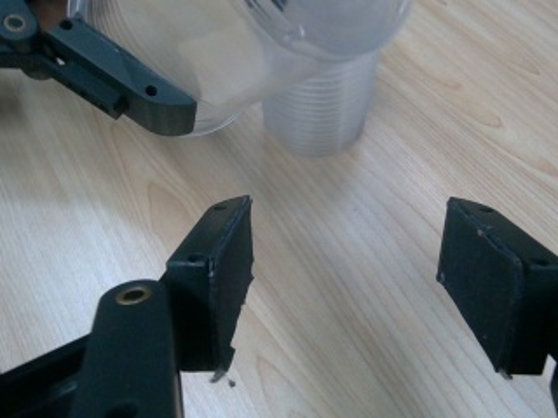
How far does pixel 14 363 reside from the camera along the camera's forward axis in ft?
0.68

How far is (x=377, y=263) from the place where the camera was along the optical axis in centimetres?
21.8

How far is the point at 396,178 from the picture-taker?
24.2 cm

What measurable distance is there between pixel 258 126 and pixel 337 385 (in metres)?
0.17

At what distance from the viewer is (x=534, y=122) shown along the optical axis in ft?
0.84

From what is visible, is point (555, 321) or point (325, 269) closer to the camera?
point (555, 321)

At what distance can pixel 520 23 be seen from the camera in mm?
299

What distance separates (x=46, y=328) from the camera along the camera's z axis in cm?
21.4

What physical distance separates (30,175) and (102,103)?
7.14 inches

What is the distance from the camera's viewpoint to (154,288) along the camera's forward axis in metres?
0.07

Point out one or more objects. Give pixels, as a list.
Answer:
- held cup (238, 44)

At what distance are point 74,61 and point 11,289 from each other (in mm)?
171

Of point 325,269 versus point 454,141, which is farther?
point 454,141

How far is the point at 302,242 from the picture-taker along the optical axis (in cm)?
22.6

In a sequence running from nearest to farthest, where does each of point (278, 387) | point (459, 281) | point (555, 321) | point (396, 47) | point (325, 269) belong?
point (555, 321)
point (459, 281)
point (278, 387)
point (325, 269)
point (396, 47)

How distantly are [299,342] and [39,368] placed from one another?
15.4 cm

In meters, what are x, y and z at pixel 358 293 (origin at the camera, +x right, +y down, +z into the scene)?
(0.045, 0.048, 0.211)

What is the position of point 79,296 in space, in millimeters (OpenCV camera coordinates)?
(-111, 49, 220)
